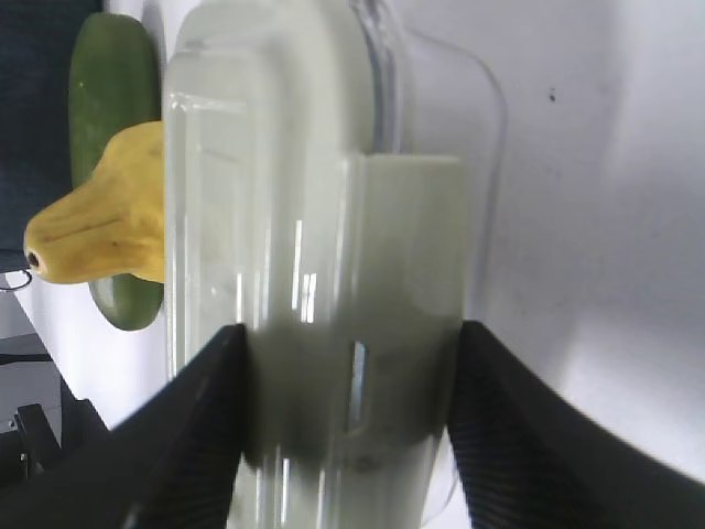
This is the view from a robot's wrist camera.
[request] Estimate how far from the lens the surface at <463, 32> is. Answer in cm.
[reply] Estimated at 14.5 cm.
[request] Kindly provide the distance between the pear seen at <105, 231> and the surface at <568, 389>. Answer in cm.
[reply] It's about 16.0 cm.
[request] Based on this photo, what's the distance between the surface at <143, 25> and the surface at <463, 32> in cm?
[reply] Roughly 23.0 cm in a straight line.
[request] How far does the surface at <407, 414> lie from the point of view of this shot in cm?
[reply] Somewhere near 9.6 cm.
